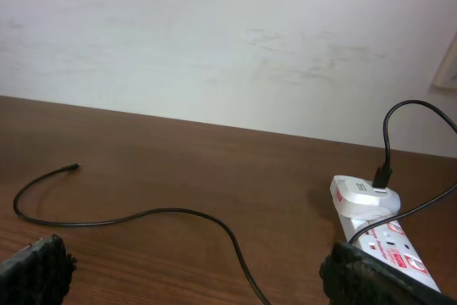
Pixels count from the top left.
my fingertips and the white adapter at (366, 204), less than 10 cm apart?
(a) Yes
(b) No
b
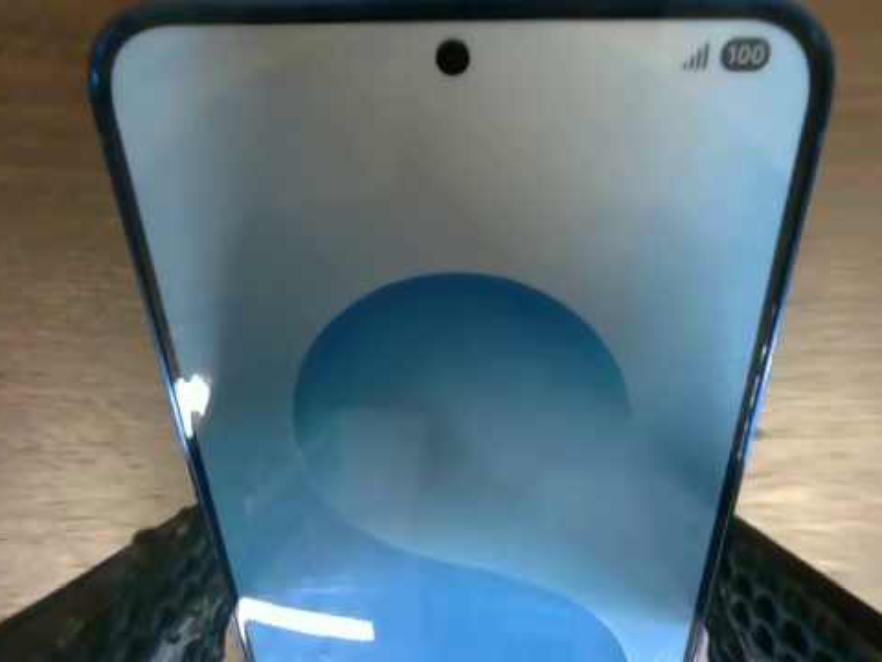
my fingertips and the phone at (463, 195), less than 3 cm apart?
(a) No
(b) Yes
a
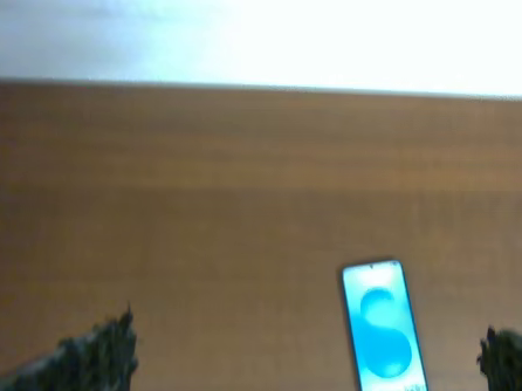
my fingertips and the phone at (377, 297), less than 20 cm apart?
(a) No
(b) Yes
a
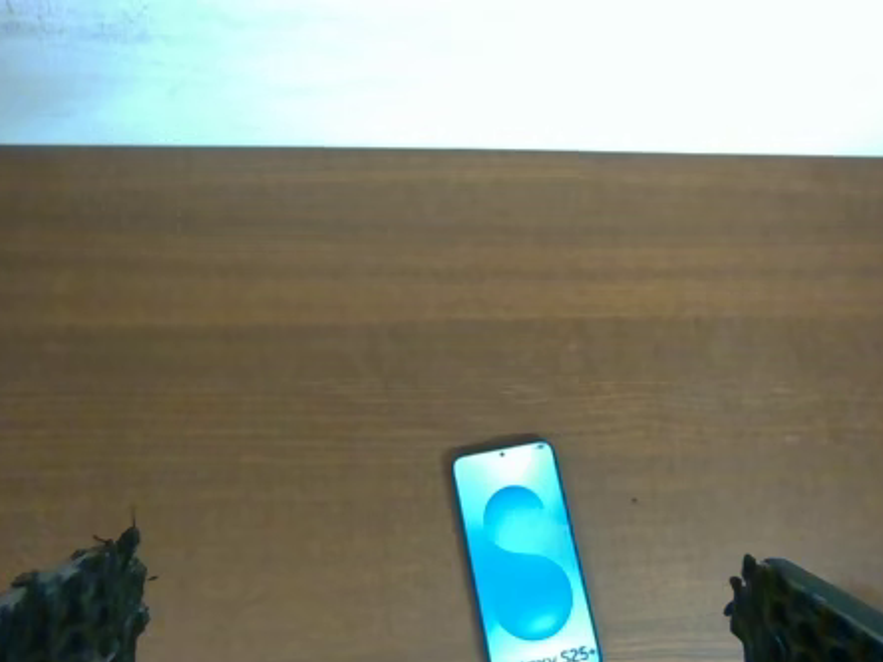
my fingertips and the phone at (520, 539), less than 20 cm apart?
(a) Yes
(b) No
b
